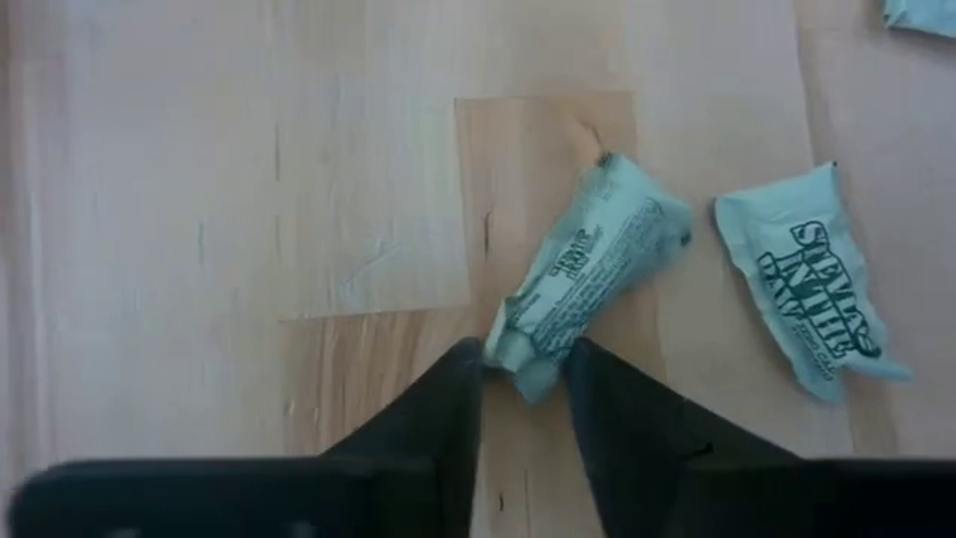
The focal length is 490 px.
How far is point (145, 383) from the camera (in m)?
0.103
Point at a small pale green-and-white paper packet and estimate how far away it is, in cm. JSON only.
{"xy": [619, 236], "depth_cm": 10.2}
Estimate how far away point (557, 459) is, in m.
0.107
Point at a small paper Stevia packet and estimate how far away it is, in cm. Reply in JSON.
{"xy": [781, 218], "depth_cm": 10.9}
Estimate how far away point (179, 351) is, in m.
0.104
